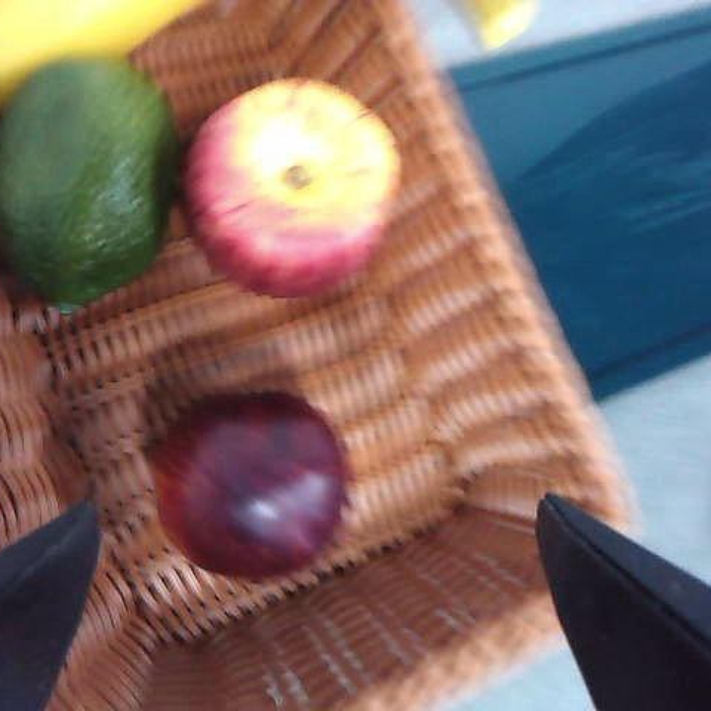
Input: Work out how far the green fruit at pixel (80, 178) is from the wicker basket at pixel (458, 372). Measure in cm. Round it.
Output: Just about 15 cm.
Input: Let me check the distance from the red-yellow apple at pixel (292, 184) to the plum at pixel (254, 480). Measure in cm. Round it.
Output: It comes to 9 cm.
Input: Depth reading at the plum in cm? Round it.
Output: It's about 19 cm away.
